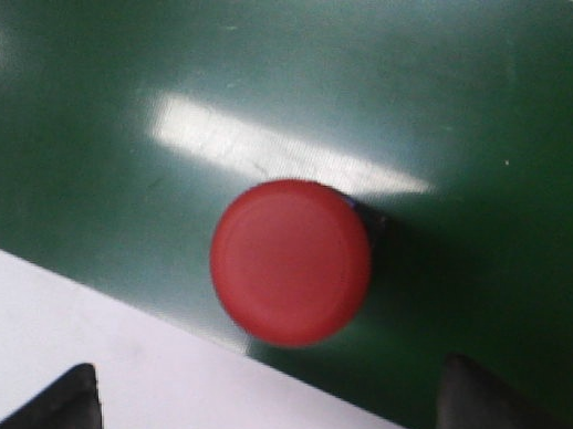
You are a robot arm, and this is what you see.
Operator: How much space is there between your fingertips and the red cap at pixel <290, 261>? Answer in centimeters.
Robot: Approximately 3.0 centimeters.
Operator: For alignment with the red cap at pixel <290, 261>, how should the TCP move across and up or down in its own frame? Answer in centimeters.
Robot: 0.2 centimeters right, 3.0 centimeters up.
